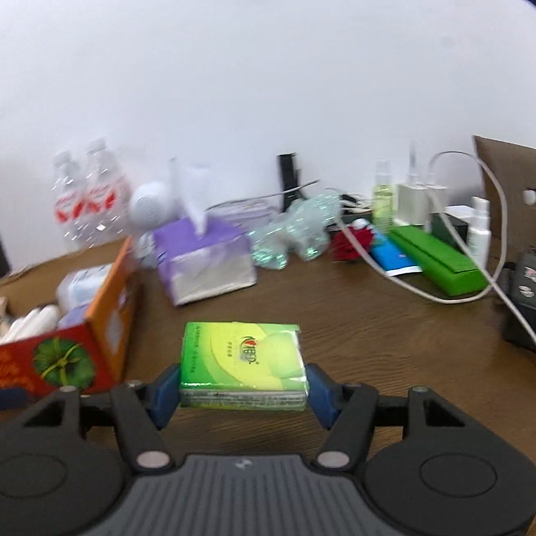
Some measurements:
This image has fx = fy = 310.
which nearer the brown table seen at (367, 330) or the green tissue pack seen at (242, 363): The green tissue pack
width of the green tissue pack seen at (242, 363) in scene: 5.5 cm
